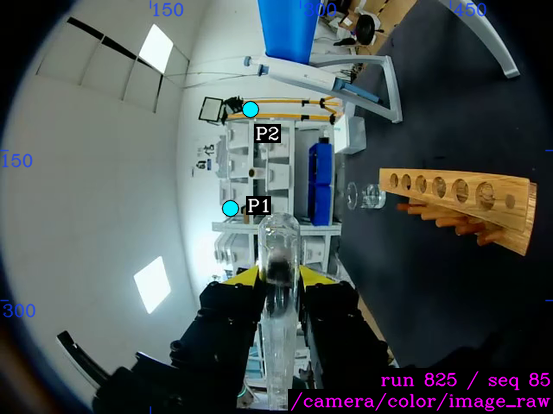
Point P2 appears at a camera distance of 2.17 m.
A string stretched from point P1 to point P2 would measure 1.37 m.
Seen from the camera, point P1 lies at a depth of 2.45 m.
